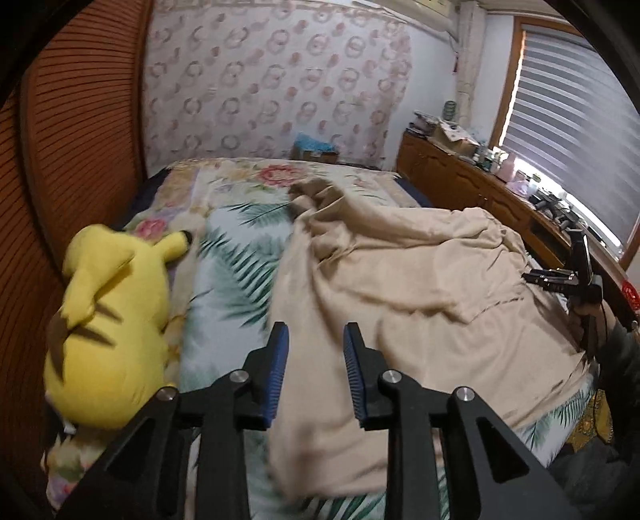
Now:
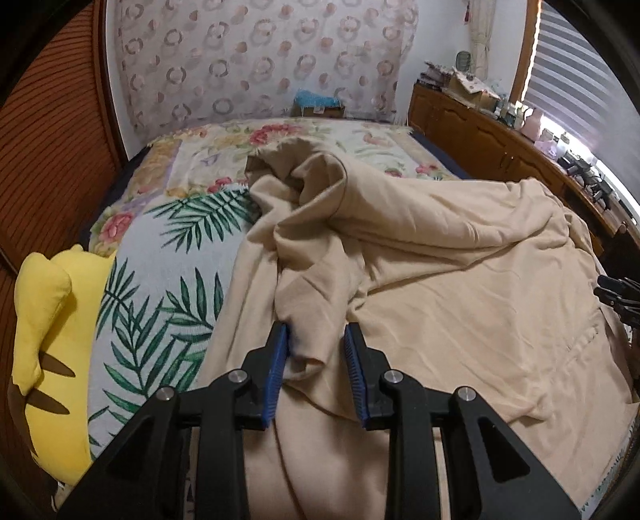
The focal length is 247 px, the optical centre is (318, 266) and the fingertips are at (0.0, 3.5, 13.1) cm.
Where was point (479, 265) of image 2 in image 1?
[414, 248]
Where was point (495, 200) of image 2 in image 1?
[436, 219]
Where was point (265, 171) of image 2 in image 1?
[301, 193]
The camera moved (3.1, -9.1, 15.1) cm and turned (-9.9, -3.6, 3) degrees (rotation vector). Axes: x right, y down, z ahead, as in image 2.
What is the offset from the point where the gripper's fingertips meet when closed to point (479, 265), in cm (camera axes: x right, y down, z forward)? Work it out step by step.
Same point in image 1: (414, 248)
Lens distortion: large, but it has little effect on this depth
Without the rotation = (414, 248) rotated by (9.9, 3.6, -3) degrees = (433, 197)
Disparity in y = 197 − 265 = -68 px
Pixels from centre = 197 − 266 = -69 px
Depth = (focal length × move down − pixels from centre × move ahead) / disparity = (247 × (-9.1) − (-69) × 15.1) / (-68) = (-2247.7 − (-1041.9)) / (-68) = -1205.8 / (-68) = 17.7 cm
Right of the camera ≈ 13.6 cm
Down from the camera ≈ -0.1 cm
From the fingertips = (right, down, depth) − fingertips = (13.6, -0.1, 17.7) − (0.0, 3.5, 13.1) = (13.6, -3.6, 4.6) cm
If I closed now, would that point be between the fingertips? no
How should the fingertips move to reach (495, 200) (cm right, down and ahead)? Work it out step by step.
Same point in image 1: (436, 219)
Lens distortion: too large to triangulate
Depth ≈ 22.2 cm
Right of the camera ≈ 20.4 cm
Down from the camera ≈ -7.6 cm
From the fingertips = (right, down, depth) − fingertips = (20.4, -7.6, 22.2) − (0.0, 3.5, 13.1) = (20.4, -11.1, 9.1) cm
If I closed now, would that point be between the fingertips? no
